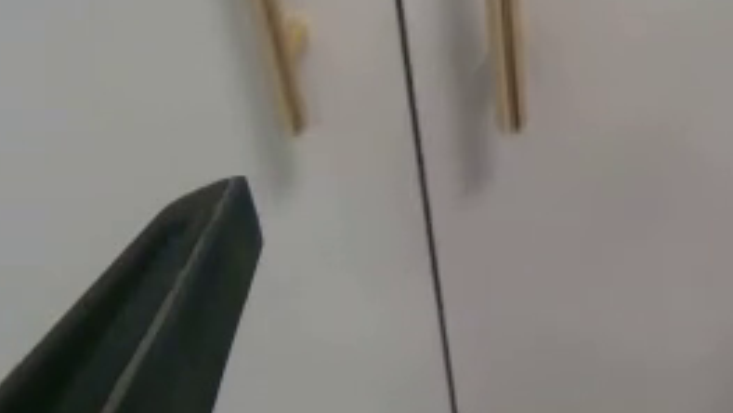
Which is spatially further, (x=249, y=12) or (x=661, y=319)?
(x=661, y=319)

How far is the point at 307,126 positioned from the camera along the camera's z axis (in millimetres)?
345

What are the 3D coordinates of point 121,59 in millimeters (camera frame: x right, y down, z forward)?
(-82, -50, 337)

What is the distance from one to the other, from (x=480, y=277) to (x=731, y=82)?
0.429 ft

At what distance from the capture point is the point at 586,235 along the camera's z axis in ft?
1.182

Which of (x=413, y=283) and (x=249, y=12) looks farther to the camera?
(x=413, y=283)

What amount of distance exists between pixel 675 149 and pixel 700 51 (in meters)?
0.041

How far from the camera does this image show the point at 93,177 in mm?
371

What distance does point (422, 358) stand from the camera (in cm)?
41.4

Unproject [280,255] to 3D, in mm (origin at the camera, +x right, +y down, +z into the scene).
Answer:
(-33, 20, 385)

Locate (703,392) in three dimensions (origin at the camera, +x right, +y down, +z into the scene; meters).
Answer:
(0.158, 0.087, 0.407)

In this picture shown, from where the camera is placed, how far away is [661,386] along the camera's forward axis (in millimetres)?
409

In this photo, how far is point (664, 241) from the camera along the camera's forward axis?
1.172ft

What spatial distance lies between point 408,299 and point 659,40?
0.155 meters

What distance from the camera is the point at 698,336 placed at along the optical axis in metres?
0.386

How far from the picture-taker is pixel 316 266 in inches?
15.25

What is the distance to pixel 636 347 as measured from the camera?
1.298 feet

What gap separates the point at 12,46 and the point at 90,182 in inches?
2.31

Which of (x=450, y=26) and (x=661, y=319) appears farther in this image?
(x=661, y=319)

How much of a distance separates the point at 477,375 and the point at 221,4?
201mm

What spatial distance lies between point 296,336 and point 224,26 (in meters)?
0.149
